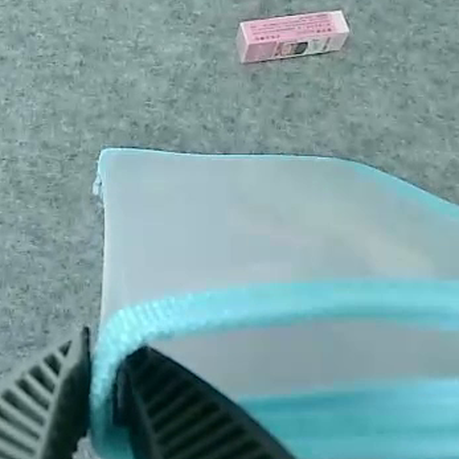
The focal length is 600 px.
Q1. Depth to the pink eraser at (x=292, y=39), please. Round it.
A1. 31 centimeters

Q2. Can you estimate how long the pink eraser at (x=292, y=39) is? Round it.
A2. 6 centimeters

